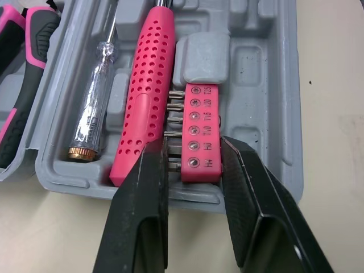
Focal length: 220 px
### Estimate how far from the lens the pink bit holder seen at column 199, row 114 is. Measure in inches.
4.0 inches

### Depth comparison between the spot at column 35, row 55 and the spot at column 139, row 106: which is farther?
the spot at column 35, row 55

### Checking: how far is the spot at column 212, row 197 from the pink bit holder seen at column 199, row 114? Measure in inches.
1.5 inches

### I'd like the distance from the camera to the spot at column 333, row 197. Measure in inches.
3.9 inches

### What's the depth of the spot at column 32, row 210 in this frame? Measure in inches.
4.9 inches

